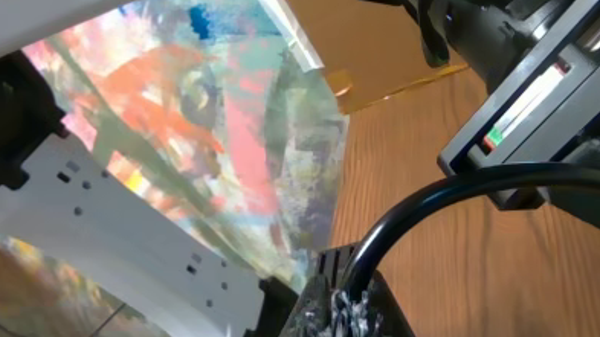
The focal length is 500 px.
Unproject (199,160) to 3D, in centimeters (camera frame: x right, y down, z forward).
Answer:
(-21.4, -1.8, 108.2)

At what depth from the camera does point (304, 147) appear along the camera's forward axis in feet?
3.293

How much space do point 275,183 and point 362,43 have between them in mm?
387

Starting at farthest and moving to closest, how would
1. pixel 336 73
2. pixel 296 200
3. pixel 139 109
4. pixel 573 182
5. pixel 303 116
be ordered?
pixel 296 200 → pixel 139 109 → pixel 303 116 → pixel 336 73 → pixel 573 182

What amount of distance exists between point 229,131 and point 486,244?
61.4 centimetres

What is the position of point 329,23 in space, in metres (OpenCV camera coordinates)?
(0.050, -0.245, 0.821)

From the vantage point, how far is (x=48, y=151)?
0.316 m

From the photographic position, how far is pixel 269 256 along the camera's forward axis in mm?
1242

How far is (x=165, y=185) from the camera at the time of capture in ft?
3.757

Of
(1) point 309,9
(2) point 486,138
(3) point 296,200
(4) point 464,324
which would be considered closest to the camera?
(2) point 486,138

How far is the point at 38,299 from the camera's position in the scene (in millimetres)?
1478

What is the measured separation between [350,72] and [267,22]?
16.8 centimetres

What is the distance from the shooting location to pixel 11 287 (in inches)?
55.42

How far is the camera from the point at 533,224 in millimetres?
515

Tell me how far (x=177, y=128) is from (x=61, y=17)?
2.777 ft

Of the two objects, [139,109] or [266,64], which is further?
[139,109]

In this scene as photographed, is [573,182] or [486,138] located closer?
[573,182]

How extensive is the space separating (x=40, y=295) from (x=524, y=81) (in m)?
1.619

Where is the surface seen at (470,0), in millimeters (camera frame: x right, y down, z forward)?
(51, -50, 142)

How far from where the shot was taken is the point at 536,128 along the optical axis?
121mm

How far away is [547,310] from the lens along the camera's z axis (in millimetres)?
440

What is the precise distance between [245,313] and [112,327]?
49.00 inches

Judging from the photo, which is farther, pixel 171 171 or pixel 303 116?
pixel 171 171
